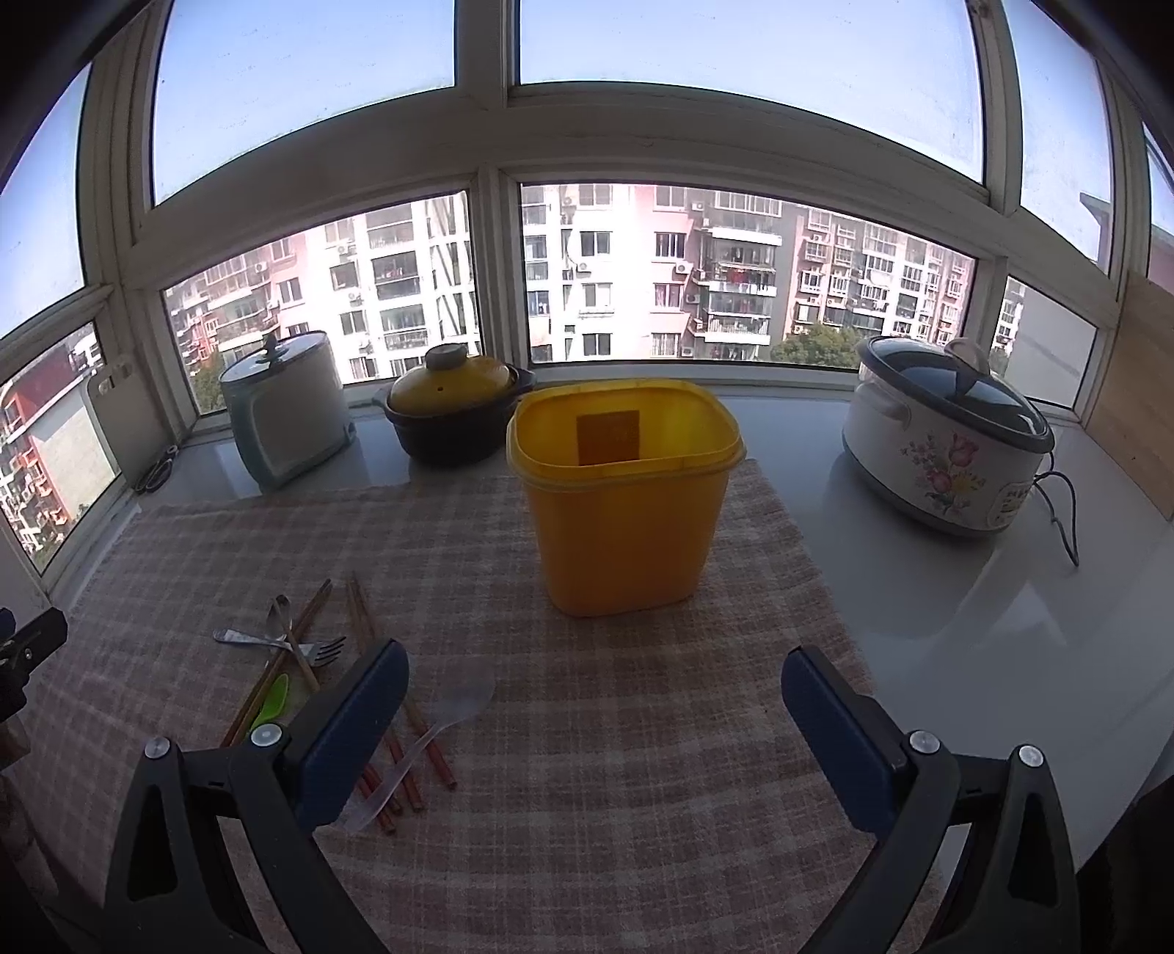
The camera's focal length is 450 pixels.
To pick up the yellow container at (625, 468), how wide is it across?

Side to side, the width of the yellow container at (625, 468) is about 11.9 centimetres.

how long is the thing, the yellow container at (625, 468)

Along its longest axis, the yellow container at (625, 468) measures 16.9 centimetres.

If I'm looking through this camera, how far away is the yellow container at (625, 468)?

From where the picture was taken, the yellow container at (625, 468) is about 23.9 centimetres away.

